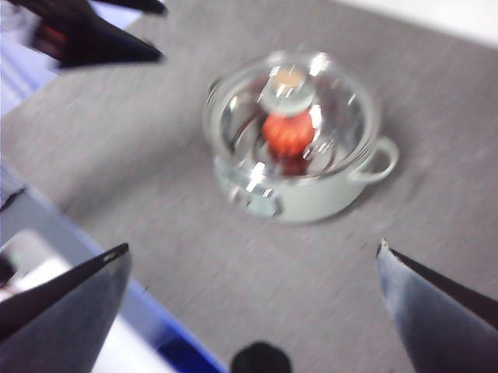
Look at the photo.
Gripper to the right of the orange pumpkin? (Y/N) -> N
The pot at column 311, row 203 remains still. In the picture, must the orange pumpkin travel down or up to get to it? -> down
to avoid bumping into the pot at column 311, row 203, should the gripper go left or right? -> left
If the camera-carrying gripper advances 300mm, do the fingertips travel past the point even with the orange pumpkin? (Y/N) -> N
